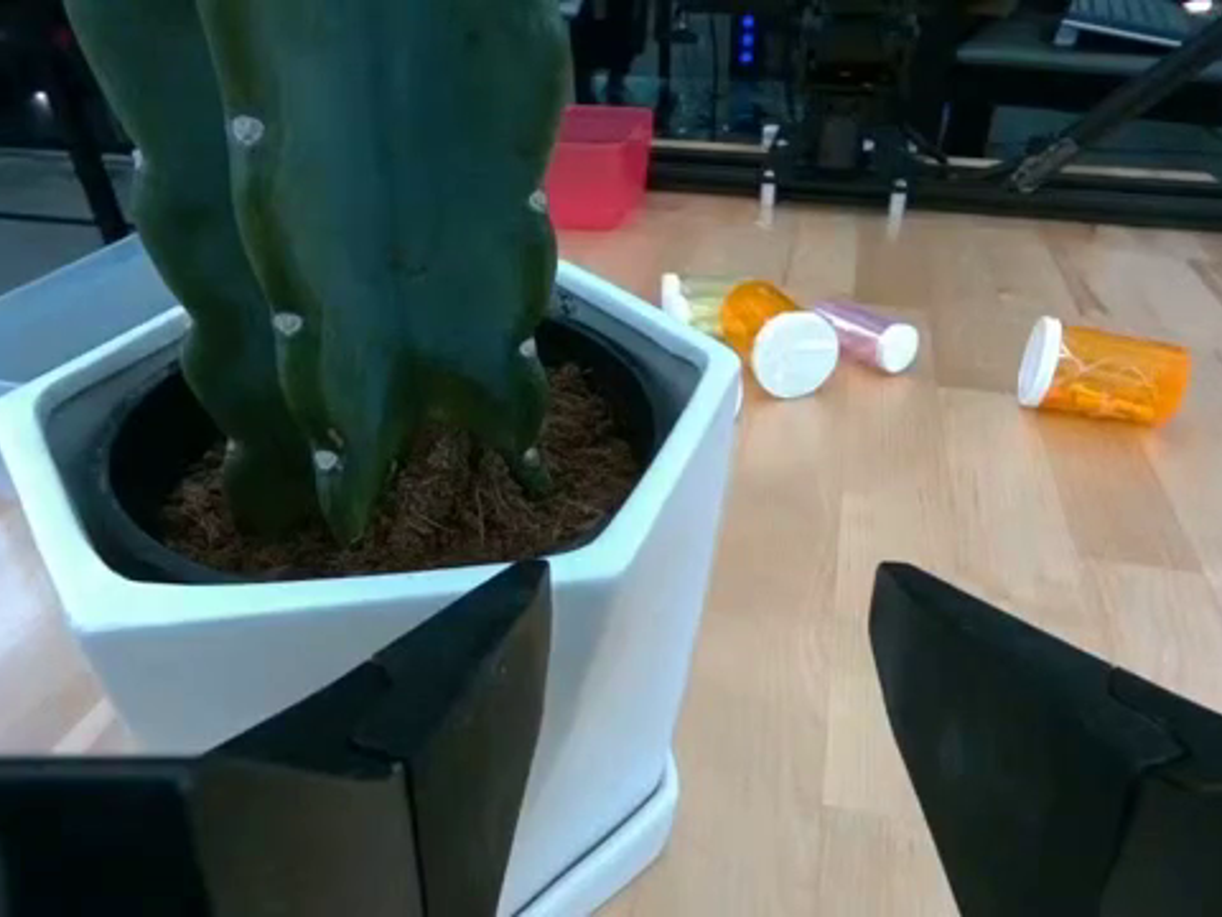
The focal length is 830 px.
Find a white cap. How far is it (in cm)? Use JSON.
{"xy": [798, 345], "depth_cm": 42.5}
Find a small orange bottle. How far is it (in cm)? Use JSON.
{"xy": [1098, 373], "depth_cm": 40.8}
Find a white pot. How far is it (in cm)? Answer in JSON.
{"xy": [210, 653], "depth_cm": 11.0}
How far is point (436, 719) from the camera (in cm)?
6.7
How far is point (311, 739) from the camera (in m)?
0.063
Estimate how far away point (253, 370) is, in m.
0.141
